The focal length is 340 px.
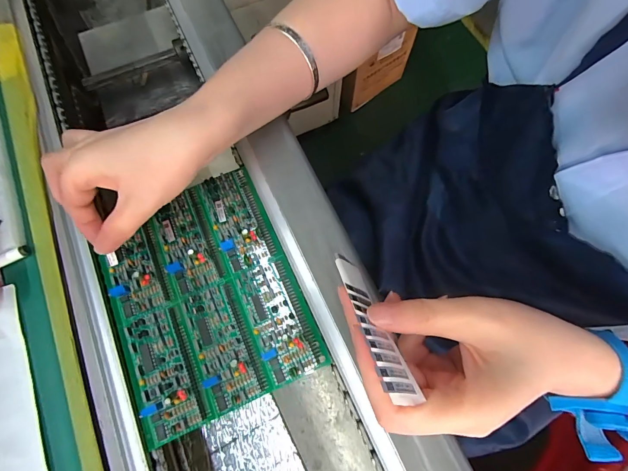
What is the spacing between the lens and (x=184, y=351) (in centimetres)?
23.2

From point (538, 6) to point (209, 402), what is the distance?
337mm

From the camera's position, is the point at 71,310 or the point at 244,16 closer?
the point at 71,310

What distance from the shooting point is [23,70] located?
0.296 metres

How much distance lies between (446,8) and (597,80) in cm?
11.6

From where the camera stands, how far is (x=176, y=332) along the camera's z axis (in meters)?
0.236

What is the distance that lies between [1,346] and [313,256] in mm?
213

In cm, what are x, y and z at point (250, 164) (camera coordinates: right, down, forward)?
(-5.1, -5.7, 26.9)

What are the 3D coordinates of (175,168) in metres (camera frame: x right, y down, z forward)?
(-0.084, -0.041, 0.205)

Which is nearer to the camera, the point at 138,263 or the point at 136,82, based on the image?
the point at 138,263

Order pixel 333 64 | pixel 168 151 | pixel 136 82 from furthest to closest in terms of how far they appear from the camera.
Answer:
pixel 136 82 → pixel 333 64 → pixel 168 151

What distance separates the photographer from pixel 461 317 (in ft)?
0.531

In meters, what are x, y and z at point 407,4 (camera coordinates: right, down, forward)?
(0.069, -0.172, 0.250)

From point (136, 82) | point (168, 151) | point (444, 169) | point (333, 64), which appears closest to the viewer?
point (168, 151)

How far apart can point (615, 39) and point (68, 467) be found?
1.251ft

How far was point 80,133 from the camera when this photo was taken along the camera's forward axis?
9.33 inches

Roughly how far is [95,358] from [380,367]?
192 millimetres

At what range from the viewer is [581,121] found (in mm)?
200

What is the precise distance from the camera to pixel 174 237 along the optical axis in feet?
0.840

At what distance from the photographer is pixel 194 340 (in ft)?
0.767

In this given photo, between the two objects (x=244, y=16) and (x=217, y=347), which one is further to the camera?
(x=244, y=16)

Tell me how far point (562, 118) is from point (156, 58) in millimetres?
417

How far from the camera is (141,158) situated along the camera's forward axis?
199 millimetres
